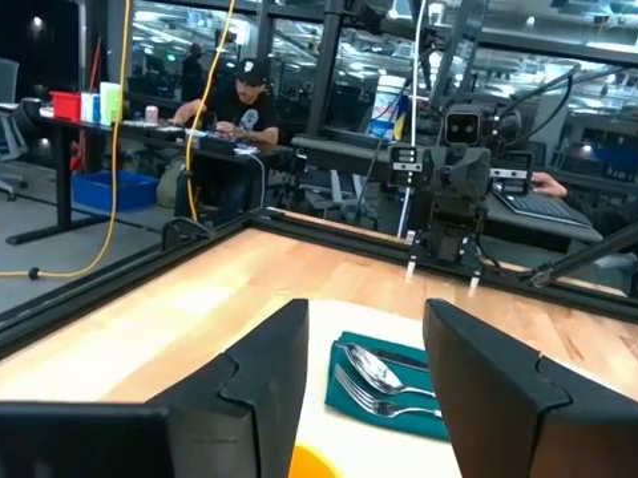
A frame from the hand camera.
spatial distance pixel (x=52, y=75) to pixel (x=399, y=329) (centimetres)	432
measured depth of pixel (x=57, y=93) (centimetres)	244
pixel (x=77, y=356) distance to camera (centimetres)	38
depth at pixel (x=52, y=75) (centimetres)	374
